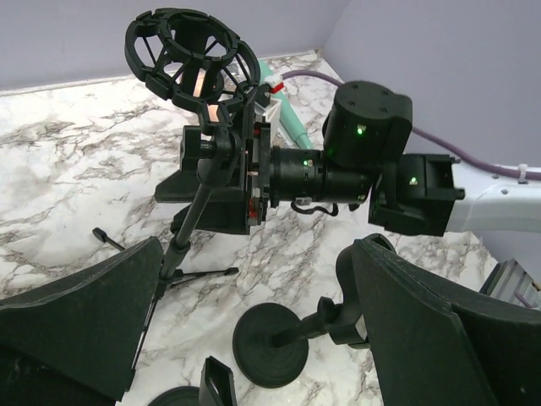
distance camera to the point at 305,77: 0.830 metres
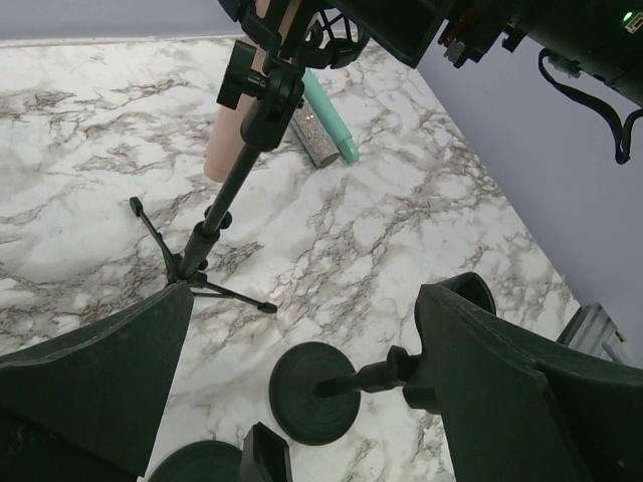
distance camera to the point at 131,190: 0.438 metres
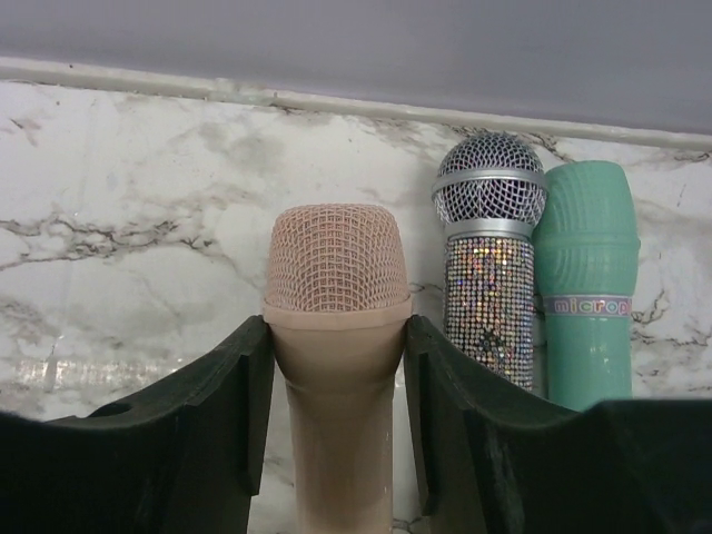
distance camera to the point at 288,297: 0.121 metres
